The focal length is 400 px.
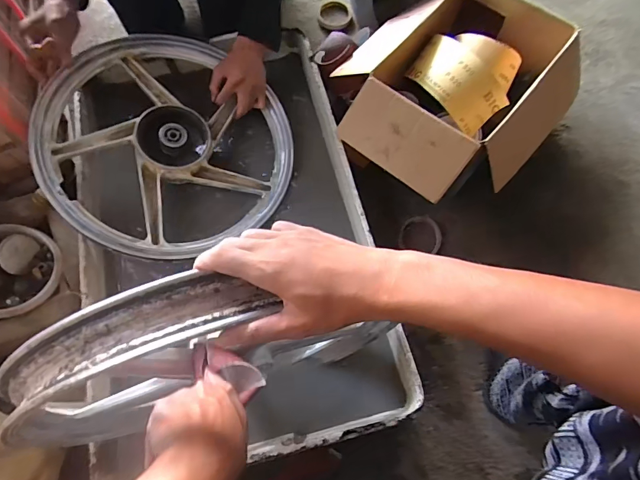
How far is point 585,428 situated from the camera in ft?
1.089

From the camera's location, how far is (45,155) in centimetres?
67.8

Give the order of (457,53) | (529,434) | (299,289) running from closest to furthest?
(299,289) → (529,434) → (457,53)

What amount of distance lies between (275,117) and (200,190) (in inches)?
8.40

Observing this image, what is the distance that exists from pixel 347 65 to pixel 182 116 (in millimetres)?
341

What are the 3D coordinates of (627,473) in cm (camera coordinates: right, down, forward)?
(21.3, 16.2, 27.8)

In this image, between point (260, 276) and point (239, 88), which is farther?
point (239, 88)

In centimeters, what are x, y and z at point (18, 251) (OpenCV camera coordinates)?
(-50.3, 1.9, 67.3)

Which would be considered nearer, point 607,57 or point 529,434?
point 529,434

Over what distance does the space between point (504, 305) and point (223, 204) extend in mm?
623

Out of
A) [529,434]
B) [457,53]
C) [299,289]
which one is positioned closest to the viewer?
[299,289]

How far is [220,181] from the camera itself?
0.776 meters

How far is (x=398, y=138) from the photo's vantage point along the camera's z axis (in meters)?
0.697

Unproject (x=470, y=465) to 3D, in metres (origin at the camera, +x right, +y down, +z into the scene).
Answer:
(0.247, 0.371, 0.663)

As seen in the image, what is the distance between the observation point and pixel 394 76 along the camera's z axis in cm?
80.7

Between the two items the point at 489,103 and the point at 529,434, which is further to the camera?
the point at 489,103

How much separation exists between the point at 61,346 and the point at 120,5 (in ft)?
2.835

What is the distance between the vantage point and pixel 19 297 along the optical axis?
2.141 ft

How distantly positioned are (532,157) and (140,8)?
35.50 inches

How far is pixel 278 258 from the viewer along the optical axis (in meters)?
0.289

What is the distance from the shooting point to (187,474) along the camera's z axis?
27.4 centimetres

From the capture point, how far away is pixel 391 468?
2.122ft

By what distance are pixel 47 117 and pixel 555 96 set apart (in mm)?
907
